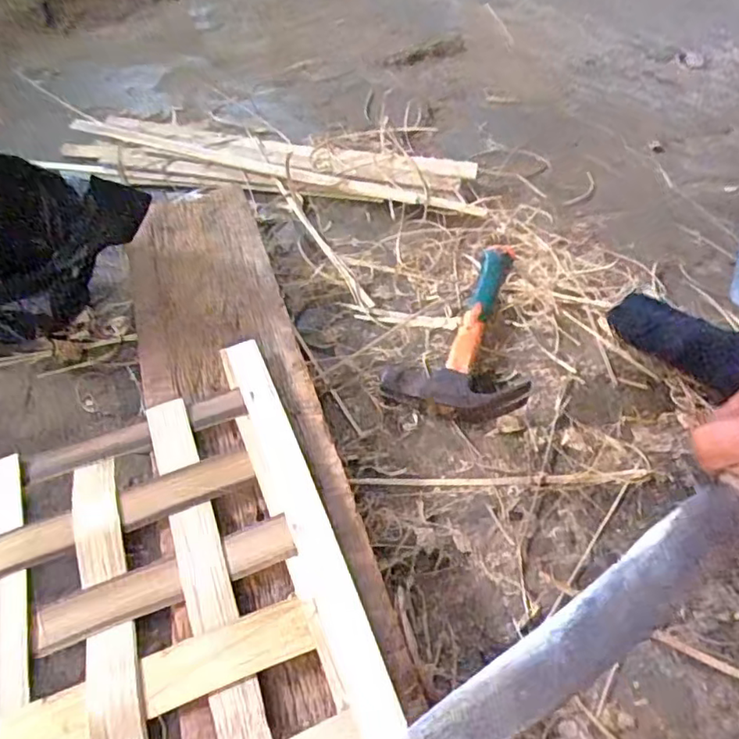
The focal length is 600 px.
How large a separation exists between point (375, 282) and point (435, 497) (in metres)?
0.226

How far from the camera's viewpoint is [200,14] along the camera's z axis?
974 mm

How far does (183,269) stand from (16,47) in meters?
0.515

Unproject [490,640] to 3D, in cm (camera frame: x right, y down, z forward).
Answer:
(7.1, 15.8, 34.8)

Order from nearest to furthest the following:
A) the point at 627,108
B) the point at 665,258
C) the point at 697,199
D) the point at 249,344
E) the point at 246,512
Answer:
1. the point at 246,512
2. the point at 249,344
3. the point at 665,258
4. the point at 697,199
5. the point at 627,108

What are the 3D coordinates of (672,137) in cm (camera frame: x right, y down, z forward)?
(41.8, -31.9, 82.3)

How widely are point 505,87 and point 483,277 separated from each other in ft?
1.748

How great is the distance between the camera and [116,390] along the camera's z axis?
45.8 centimetres

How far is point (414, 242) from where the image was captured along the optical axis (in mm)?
593

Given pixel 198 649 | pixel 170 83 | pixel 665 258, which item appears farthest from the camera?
pixel 170 83

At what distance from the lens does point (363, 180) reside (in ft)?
2.131

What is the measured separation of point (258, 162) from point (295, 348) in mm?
319

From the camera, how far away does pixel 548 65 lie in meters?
0.987

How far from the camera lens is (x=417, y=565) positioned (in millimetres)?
374

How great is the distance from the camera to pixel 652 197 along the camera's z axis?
2.311 ft

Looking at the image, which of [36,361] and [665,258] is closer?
[36,361]

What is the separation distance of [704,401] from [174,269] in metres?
0.442

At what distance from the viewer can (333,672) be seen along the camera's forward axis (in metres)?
0.280

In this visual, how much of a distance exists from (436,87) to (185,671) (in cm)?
87.6

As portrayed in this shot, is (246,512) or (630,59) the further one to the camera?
(630,59)

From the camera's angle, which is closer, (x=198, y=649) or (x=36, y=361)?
(x=198, y=649)

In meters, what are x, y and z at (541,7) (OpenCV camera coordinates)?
(0.340, -0.716, 1.181)

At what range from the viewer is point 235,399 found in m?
0.387
